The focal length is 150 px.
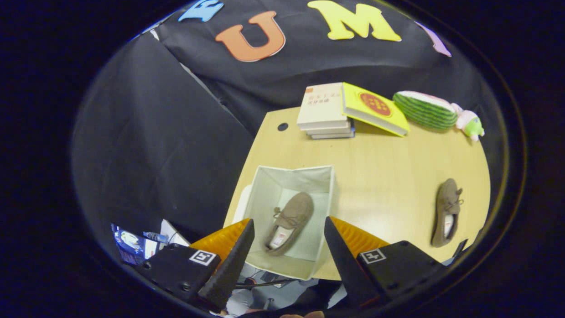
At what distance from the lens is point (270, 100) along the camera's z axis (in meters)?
0.773

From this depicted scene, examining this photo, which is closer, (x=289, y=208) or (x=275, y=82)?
(x=289, y=208)

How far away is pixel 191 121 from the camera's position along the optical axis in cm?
71.1

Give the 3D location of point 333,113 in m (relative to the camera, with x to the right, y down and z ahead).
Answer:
(0.164, -0.168, 0.435)

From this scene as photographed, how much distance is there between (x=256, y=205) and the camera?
0.346m

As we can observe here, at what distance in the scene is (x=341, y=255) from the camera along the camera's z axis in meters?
0.080

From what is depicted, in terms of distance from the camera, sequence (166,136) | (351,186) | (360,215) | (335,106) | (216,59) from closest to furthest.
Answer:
(360,215), (351,186), (335,106), (216,59), (166,136)

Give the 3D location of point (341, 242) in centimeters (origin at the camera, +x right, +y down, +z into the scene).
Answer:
(4.6, 7.5, 9.0)

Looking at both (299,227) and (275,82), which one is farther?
(275,82)

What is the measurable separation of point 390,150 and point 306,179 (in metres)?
0.323

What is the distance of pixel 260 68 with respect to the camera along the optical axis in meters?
0.581

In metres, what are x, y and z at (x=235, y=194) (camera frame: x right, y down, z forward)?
(-0.194, 0.164, 0.567)

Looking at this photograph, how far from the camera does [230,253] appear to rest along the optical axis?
78 millimetres

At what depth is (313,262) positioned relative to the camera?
0.290 m

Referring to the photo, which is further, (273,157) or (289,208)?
(273,157)

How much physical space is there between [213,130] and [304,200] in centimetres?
75.4

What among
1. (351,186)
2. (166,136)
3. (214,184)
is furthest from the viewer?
(214,184)

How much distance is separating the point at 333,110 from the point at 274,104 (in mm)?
451

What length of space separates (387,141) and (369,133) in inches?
3.16

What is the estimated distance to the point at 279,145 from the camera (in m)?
0.640

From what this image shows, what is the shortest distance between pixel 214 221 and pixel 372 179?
1087mm

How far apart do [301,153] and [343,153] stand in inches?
6.27

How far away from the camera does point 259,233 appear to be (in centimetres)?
34.9
